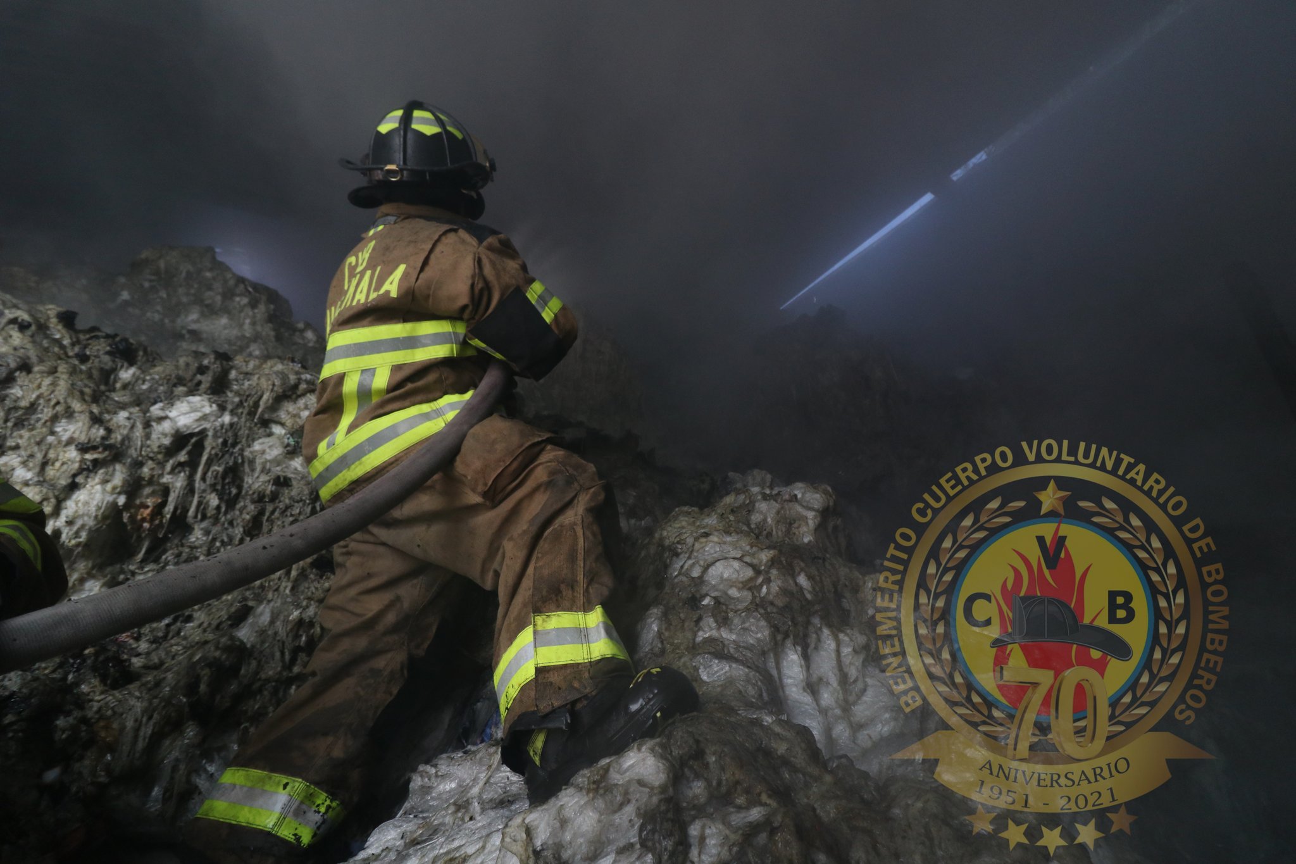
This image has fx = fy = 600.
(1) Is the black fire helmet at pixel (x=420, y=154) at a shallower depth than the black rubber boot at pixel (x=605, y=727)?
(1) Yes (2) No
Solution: (2)
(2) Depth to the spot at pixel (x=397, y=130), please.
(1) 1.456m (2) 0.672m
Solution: (1)
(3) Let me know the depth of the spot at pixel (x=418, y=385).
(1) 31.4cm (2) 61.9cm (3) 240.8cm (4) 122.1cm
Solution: (4)
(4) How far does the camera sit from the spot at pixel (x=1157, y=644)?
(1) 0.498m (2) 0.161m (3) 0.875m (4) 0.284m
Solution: (3)
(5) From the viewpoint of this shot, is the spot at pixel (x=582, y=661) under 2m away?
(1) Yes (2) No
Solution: (1)
